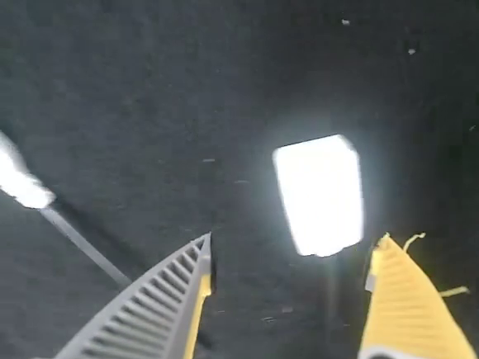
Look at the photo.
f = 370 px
Operator: Moving the white plug toward the black cloth at 166,82: is that a move to the left or to the right in this view?
Robot: Left
Operator: Is the white plug narrow enough for fingers limited to a 20 millimetres opening?
Robot: No
Operator: Starting from the black cloth at 166,82, which way in the image do you go to reach the white plug: up or down?
Robot: Down
